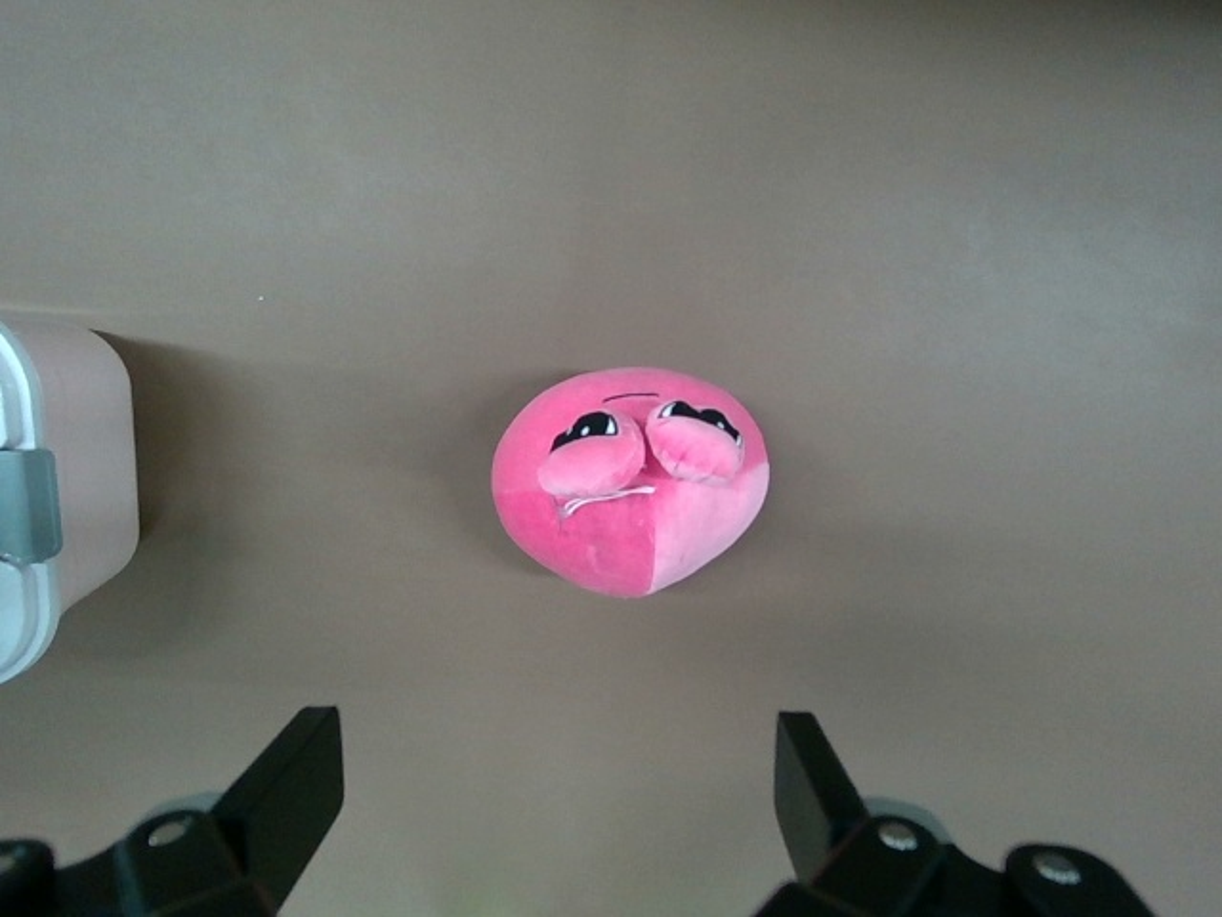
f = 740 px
| the toy seen at x=631, y=472 width | 17.7 centimeters. |
